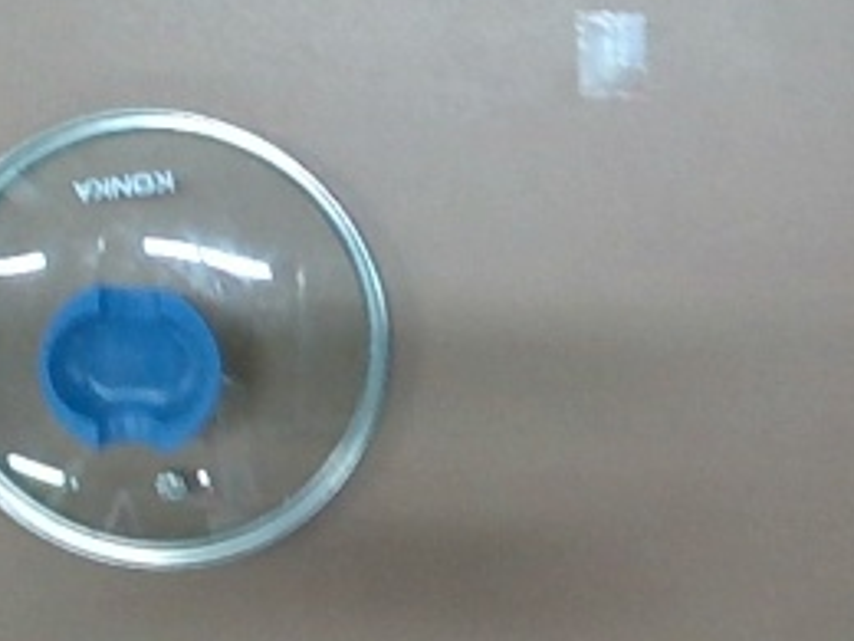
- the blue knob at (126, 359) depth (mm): 425
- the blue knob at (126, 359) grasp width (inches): 2.3
